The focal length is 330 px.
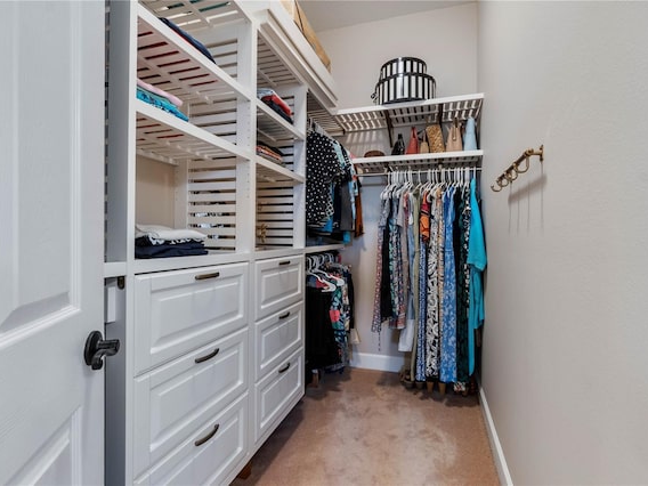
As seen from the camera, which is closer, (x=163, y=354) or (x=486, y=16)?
(x=163, y=354)

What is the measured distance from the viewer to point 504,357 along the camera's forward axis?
1.46 metres

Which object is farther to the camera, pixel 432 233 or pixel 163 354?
pixel 432 233

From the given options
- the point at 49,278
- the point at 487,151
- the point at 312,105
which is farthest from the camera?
the point at 312,105

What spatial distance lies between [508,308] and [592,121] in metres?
0.96

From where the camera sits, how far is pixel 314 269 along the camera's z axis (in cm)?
229

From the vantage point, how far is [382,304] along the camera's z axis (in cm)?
229

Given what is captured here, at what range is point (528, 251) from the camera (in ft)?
3.68

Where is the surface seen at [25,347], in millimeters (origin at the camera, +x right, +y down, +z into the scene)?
(-386, 135, 439)

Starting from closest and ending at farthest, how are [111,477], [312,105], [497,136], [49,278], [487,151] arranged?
1. [49,278]
2. [111,477]
3. [497,136]
4. [487,151]
5. [312,105]

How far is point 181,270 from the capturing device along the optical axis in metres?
1.08

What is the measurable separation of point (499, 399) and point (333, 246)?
4.58 feet

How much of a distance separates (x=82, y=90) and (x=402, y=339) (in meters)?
2.22

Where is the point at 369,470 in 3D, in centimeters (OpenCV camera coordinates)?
(22, 108, 155)

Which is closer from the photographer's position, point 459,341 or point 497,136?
point 497,136

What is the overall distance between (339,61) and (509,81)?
5.95ft

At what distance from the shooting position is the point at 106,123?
0.96m

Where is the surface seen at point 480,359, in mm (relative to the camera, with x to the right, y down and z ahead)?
(1089, 810, 2239)

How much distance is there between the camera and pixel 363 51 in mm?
2785

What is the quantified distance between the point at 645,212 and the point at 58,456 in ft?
3.27

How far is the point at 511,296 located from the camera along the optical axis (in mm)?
1363

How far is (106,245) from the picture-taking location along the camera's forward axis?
3.08 feet

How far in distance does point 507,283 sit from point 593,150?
0.91m
